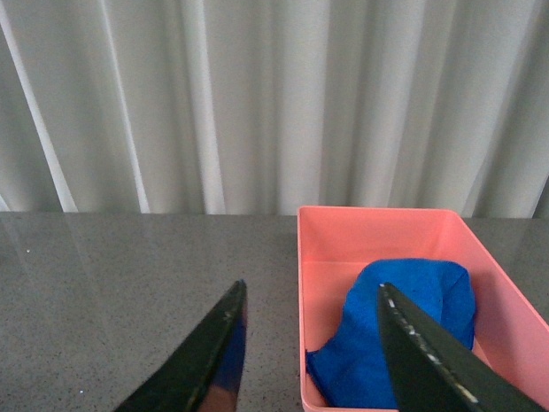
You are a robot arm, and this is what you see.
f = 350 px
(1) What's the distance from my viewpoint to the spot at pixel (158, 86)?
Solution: 63.6 cm
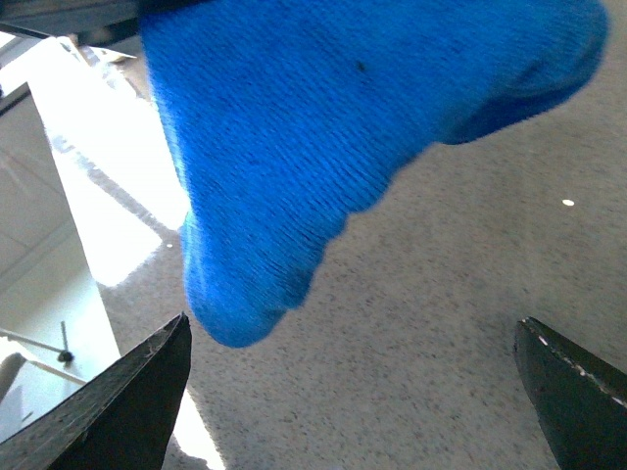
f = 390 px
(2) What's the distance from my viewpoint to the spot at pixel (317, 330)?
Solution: 38.1 cm
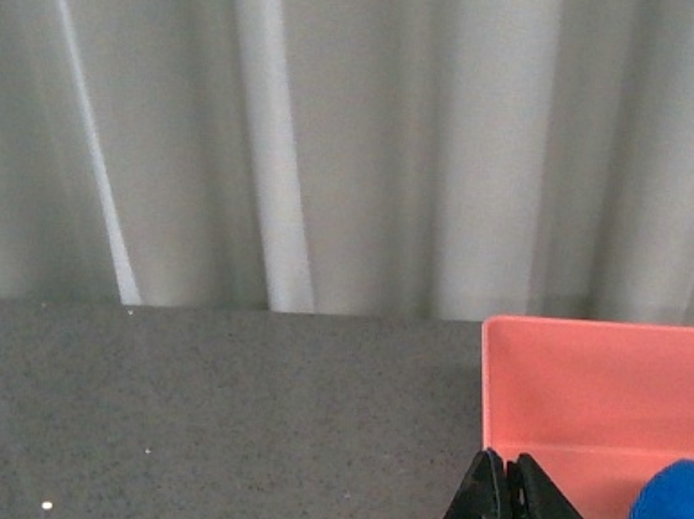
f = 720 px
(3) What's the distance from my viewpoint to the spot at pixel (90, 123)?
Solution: 58.7 cm
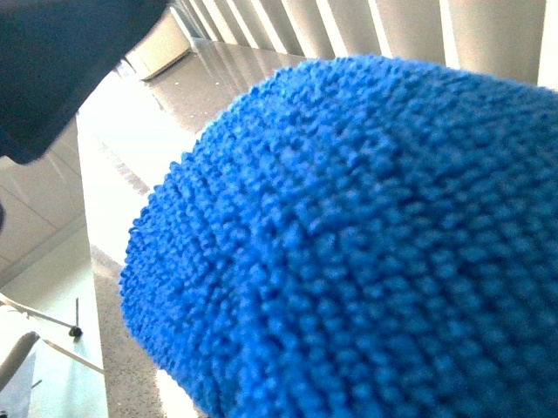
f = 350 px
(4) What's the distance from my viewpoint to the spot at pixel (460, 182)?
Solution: 6.4 cm
